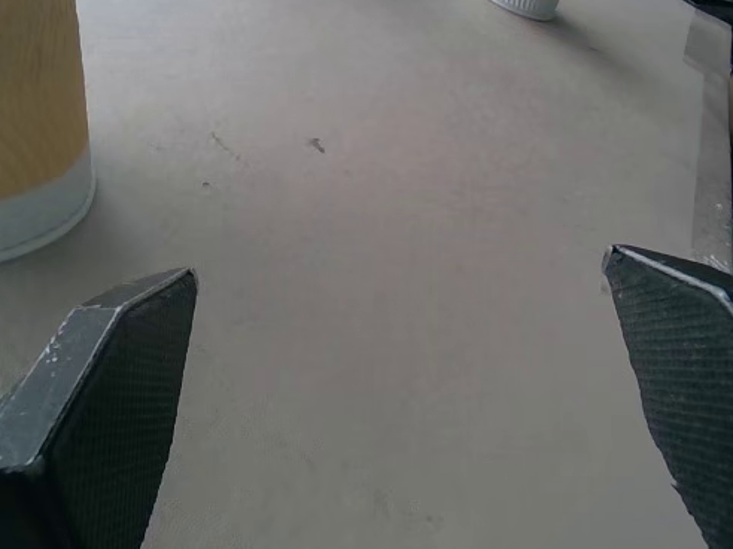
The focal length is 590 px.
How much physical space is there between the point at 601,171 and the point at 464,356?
0.526 ft

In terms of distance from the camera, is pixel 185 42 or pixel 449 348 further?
pixel 185 42

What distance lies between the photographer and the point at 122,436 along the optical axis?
0.070 metres

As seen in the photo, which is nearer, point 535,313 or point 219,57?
point 535,313

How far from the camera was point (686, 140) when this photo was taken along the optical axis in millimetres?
355

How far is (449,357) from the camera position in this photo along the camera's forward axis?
178 millimetres

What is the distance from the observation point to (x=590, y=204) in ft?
0.878

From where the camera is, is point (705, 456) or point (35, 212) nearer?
point (705, 456)

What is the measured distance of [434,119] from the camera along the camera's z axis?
26.8cm

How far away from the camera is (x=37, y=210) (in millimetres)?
144

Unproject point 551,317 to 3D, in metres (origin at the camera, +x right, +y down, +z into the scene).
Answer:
(0.064, 0.015, 0.206)

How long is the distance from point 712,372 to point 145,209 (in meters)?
0.147

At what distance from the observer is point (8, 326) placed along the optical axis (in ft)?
0.430

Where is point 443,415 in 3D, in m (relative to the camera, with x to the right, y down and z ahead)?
(0.021, 0.039, 0.163)

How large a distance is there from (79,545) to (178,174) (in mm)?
140

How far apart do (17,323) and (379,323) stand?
0.309ft

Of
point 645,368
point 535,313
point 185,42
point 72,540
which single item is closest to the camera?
point 72,540

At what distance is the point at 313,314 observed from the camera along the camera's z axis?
16.9 centimetres

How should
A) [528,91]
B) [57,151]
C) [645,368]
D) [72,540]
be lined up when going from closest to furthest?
[72,540]
[645,368]
[57,151]
[528,91]

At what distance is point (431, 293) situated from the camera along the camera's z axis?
0.192m

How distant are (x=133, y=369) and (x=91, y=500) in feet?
0.053

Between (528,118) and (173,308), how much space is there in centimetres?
25.6

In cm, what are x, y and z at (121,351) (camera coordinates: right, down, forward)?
(-2.9, 0.9, 7.0)
